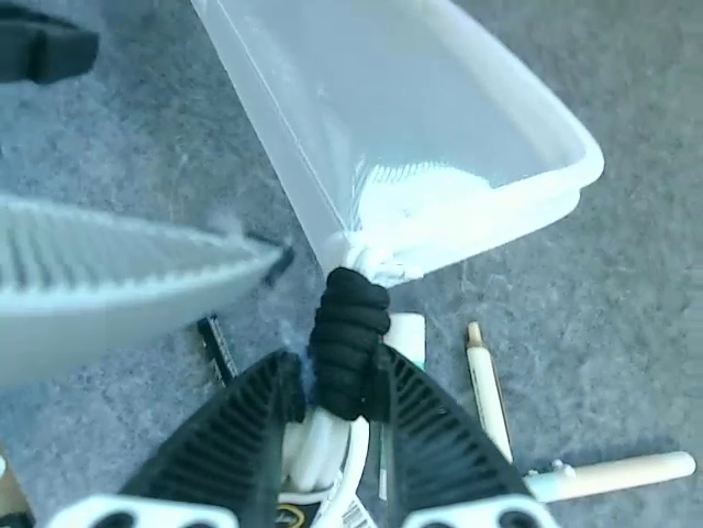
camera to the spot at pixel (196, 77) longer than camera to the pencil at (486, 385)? yes
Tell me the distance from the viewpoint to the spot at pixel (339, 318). about 12.9 cm
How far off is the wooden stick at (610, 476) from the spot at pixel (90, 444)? about 24.2 cm
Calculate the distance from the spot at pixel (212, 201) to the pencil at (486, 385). about 16.7 cm
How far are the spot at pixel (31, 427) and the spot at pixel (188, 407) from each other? about 6.8 cm
